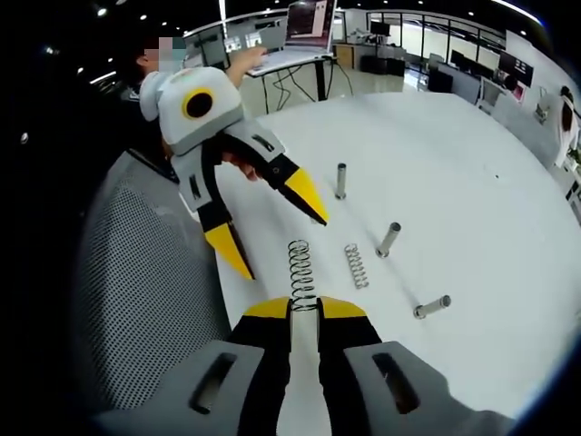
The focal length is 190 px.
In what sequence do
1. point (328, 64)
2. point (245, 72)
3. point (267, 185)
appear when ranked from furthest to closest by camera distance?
point (328, 64) > point (245, 72) > point (267, 185)

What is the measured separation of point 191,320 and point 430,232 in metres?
0.324

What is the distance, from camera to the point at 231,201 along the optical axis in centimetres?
30.3

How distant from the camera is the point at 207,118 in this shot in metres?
0.133

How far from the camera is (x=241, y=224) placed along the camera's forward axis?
270 millimetres

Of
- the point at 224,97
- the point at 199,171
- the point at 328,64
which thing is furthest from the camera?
the point at 328,64

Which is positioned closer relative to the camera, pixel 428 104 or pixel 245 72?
pixel 245 72

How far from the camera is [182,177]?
0.145 meters

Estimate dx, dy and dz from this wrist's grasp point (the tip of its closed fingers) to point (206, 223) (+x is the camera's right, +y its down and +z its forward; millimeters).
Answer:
(-75, -54, 13)

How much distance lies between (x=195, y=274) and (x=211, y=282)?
0.090 ft

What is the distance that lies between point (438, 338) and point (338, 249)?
171 mm

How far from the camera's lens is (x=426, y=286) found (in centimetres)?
17.7

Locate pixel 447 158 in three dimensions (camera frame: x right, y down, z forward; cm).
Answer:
(32.4, -12.0, 31.1)

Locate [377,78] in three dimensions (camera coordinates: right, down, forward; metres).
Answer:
(1.658, -2.828, 3.025)

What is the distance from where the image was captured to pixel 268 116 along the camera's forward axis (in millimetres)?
497

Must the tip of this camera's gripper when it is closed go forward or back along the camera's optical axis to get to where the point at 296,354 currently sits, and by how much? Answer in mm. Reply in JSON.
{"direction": "forward", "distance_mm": 32}

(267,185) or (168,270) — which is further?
(267,185)

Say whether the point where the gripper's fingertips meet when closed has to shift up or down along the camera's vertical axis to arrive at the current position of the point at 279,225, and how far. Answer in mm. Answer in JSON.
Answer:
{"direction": "up", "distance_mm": 46}

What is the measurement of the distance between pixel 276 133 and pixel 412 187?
12.43 inches

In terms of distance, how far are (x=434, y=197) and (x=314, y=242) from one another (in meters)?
0.211

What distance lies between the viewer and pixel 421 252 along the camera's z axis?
8.09 inches

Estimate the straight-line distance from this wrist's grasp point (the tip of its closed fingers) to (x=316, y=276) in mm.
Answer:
86

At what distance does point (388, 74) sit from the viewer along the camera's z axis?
319.9 cm

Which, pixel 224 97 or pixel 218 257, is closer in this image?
pixel 224 97

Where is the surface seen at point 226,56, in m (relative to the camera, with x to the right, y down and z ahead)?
(-1.704, -3.760, 3.200)

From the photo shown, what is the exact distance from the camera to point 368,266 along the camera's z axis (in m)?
0.208

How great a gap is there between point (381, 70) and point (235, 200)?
15.469ft
